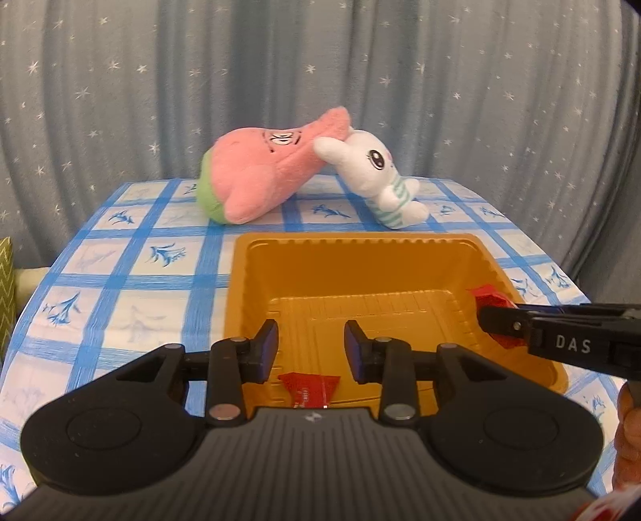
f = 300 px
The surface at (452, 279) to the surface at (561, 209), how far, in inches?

approx. 37 in

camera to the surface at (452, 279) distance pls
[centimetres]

approx. 33 cm

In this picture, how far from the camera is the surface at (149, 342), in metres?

approx. 0.25 m

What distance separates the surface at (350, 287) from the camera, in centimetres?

approx. 32 cm

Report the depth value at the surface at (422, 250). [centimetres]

approx. 31 cm

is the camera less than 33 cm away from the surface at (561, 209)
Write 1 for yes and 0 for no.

0

